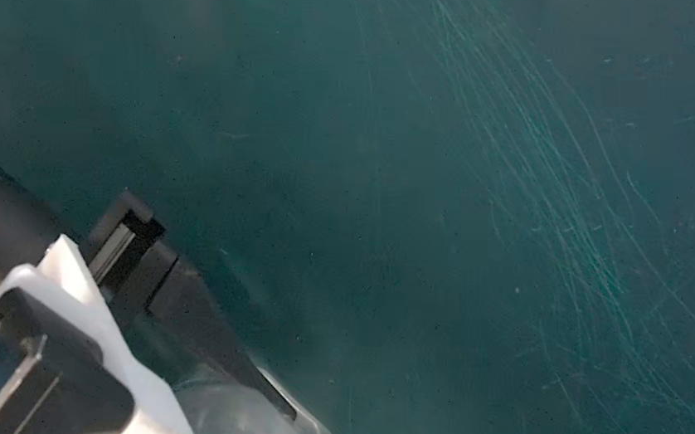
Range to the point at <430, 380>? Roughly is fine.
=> Roughly 10 inches.
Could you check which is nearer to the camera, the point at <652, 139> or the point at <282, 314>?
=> The point at <282, 314>.
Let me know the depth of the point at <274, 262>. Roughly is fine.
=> Roughly 10 inches.
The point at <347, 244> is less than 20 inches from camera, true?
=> Yep.
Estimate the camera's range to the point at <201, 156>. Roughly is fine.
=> Roughly 11 inches.
